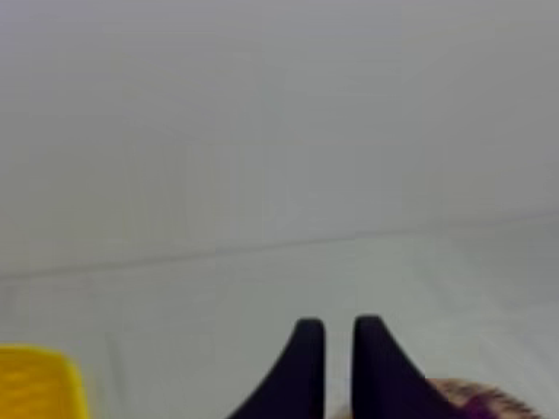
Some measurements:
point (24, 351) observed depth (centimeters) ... 46.2
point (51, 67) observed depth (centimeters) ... 56.0
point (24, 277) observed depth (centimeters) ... 70.3
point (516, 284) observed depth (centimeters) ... 81.9
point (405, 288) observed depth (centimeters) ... 78.7
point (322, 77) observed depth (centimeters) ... 67.3
